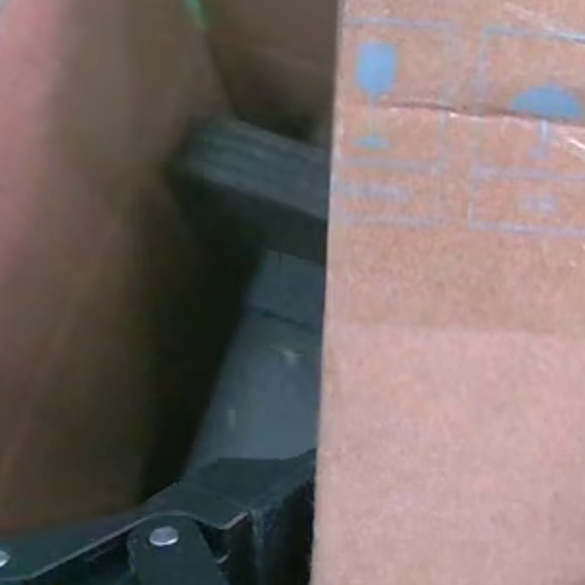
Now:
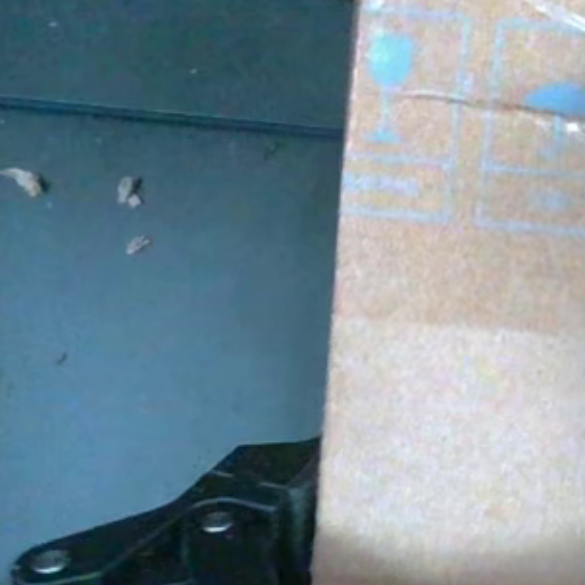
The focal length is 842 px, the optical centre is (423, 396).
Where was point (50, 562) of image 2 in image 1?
on the gripper
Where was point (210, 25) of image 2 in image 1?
hidden
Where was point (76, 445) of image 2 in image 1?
hidden
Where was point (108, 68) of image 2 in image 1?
hidden
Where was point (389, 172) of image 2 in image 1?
moved
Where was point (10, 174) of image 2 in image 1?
[284, 352]
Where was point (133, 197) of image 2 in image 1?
hidden
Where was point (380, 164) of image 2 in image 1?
moved
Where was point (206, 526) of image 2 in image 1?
on the gripper
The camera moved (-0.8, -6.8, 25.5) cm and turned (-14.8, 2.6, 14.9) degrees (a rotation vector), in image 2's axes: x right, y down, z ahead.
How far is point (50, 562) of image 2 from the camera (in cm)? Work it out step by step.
Same point in image 1: it moves with the camera, so can't triangulate
Depth by eye ≈ 10.5 cm
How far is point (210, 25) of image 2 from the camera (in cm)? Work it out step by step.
Same point in image 1: hidden, so can't triangulate
Depth by eye ≈ 24.9 cm
